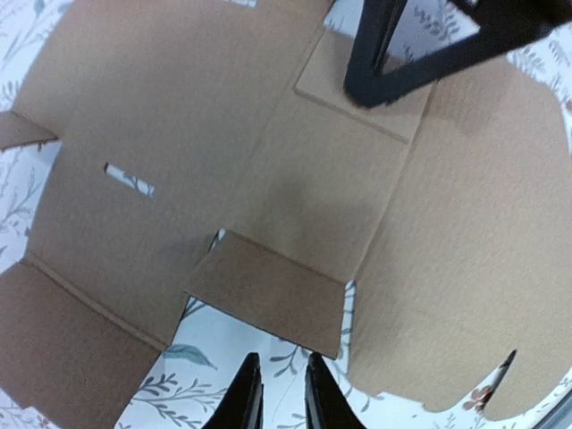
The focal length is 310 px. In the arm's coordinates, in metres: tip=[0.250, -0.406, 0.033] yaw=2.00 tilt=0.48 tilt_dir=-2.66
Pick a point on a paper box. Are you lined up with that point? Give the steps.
Paper box: pixel (432, 198)
Going straight down, the gripper lands at: (286, 334)
Error right in the picture ≈ 0.065 m
Error up in the picture ≈ 0.060 m
Picture right, in the arm's axes = (cos(yaw), sin(yaw)) = (cos(2.00), sin(2.00)) = (-0.416, 0.909)
Picture up, in the arm's axes = (-sin(yaw), cos(yaw)) = (-0.909, -0.416)
Move = error right * picture right + error up * picture up = 0.065 * (-0.416, 0.909) + 0.060 * (-0.909, -0.416) = (-0.082, 0.034) m
New position = tip + move = (0.250, -0.406) + (-0.082, 0.034) = (0.168, -0.372) m
Distance to move = sqrt((-0.082)^2 + 0.034^2) = 0.089 m
Lined up (within 0.02 m)? 0.089 >= 0.02, so no
